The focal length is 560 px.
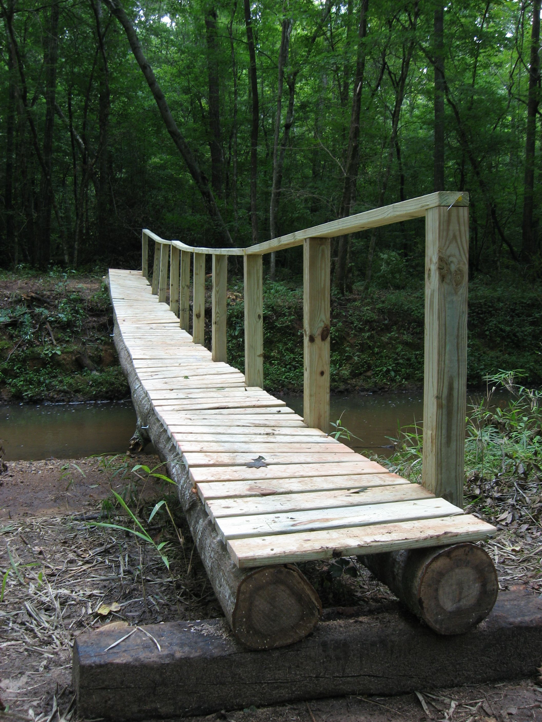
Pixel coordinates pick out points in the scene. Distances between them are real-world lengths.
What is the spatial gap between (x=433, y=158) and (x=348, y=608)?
1323 centimetres

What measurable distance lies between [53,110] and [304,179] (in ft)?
23.7

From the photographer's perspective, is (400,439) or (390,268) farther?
(390,268)

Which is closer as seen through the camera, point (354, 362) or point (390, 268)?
point (354, 362)

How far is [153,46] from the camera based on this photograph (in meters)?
17.8

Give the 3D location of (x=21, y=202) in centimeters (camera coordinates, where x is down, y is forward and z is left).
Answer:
(-449, 1591, 706)

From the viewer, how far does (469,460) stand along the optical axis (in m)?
3.81

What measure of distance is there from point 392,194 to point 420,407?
8.61 metres

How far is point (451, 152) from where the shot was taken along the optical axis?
13727mm

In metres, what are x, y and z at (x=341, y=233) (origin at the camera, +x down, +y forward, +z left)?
(-0.64, 2.82, -0.35)

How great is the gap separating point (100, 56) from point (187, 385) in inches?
567

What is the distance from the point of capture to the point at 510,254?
15352mm

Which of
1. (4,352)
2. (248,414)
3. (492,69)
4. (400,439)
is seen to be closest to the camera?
(248,414)

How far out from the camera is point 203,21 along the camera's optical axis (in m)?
15.0

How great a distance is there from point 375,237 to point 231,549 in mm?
12206

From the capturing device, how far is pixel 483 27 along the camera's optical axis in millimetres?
12633

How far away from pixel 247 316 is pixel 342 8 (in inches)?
481

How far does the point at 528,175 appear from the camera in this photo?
12.9 m

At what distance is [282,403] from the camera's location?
142 inches

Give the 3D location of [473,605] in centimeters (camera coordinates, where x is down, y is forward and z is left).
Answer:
(75, 173, -62)

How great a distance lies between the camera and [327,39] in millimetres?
11977

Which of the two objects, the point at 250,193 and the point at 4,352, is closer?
the point at 4,352

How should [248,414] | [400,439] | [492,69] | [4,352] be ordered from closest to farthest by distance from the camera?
[248,414] < [400,439] < [4,352] < [492,69]
